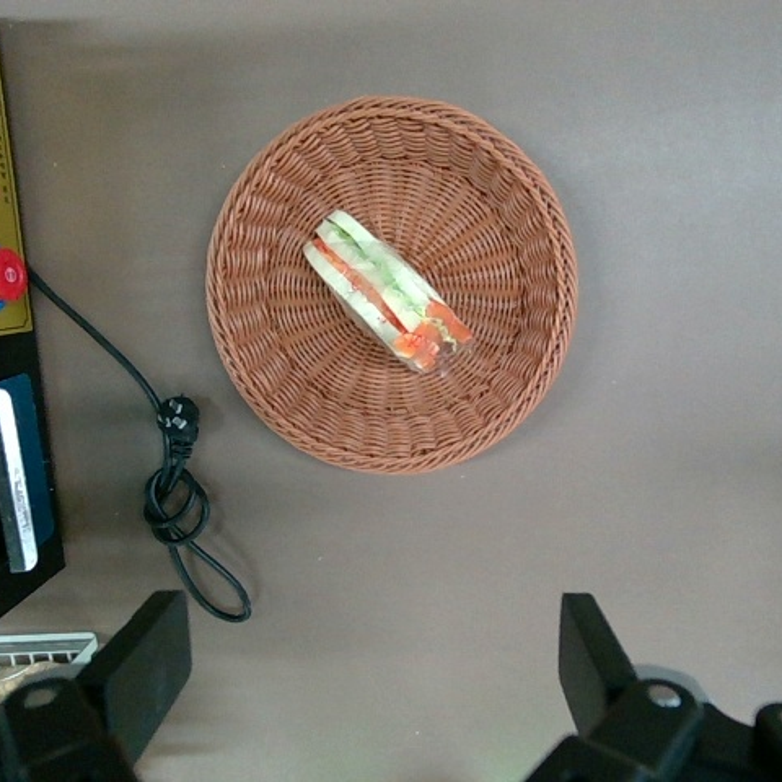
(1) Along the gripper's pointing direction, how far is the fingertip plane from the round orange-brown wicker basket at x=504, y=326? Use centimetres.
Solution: About 38.8 cm, forward only.
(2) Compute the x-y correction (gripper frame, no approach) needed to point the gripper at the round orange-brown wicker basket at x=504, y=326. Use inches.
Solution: It's 3.2 in to the right and 2.0 in up.
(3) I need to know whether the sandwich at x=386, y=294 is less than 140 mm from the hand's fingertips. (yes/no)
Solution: no
